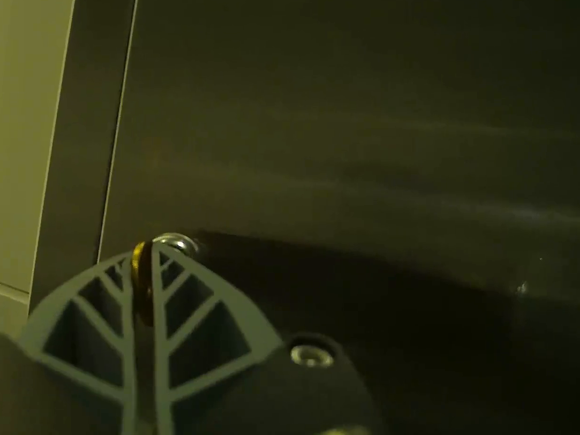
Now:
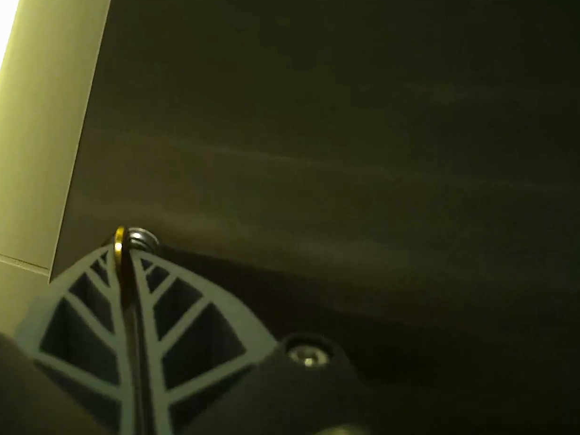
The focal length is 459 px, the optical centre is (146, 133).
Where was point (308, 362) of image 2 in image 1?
on the gripper
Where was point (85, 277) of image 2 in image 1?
on the gripper
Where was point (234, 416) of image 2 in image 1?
on the gripper
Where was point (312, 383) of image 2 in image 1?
on the gripper
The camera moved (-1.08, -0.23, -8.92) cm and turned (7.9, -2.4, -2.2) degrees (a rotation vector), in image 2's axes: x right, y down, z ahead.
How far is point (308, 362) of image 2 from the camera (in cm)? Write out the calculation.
Same point in image 1: it moves with the camera, so can't triangulate
Depth ≈ 7.2 cm
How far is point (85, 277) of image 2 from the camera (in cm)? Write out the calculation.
Same point in image 1: it moves with the camera, so can't triangulate
Depth ≈ 10.4 cm
